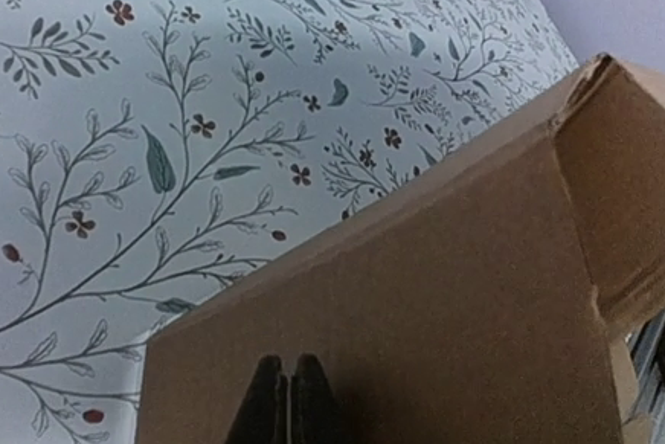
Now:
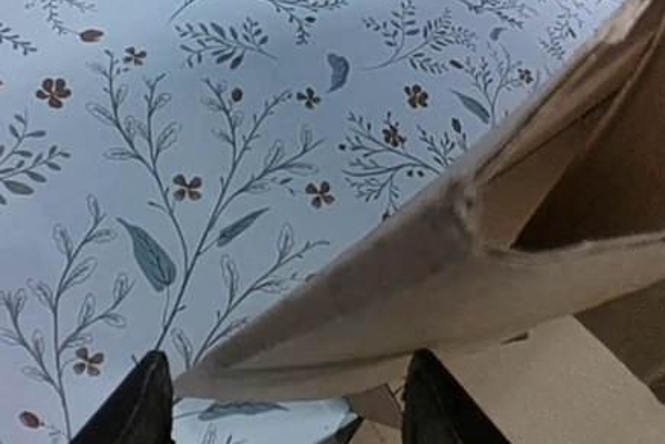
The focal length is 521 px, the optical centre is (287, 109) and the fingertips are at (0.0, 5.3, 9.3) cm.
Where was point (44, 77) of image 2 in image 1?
out of view
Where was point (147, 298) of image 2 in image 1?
[146, 194]
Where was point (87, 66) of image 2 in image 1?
[152, 5]
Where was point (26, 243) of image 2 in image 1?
[62, 112]
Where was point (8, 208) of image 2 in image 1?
[56, 79]
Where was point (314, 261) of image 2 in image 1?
[282, 222]
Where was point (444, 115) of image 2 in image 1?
[409, 160]
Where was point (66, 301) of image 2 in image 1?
[79, 169]
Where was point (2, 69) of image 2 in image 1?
out of view
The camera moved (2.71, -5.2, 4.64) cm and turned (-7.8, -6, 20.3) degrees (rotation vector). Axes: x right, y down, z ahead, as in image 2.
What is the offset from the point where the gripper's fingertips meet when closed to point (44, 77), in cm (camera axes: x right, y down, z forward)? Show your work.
Same point in image 1: out of view, so can't triangulate
Estimated depth ≈ 23.3 cm
Right of the camera ≈ -11.7 cm
Down from the camera ≈ -1.6 cm
Offset = (right, down, depth) - fingertips = (-11.7, -1.6, 23.3) - (0.0, 5.3, 9.3) = (-11.7, -6.9, 14.0) cm
Between the fingers? no
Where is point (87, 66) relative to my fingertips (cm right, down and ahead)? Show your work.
Same point in image 1: (152, 5)
Lens distortion: small
Corrected for the turn = (152, 5) rotated by (7.8, 6, -20.3) degrees = (165, -21)
Parallax in y = -21 - 66 = -87 px
Pixels from centre = -21 - 109 = -130 px
Depth = (focal length * move down - pixels from centre * move ahead) / parallax = (521 * (-5.2) - (-130) * 4.64) / (-87) = (-2709.2 - (-603.2)) / (-87) = -2106 / (-87) = 24.2 cm
Right of the camera ≈ -9.8 cm
Down from the camera ≈ -2.1 cm
Offset = (right, down, depth) - fingertips = (-9.8, -2.1, 24.2) - (0.0, 5.3, 9.3) = (-9.8, -7.4, 14.9) cm
Between the fingers? no
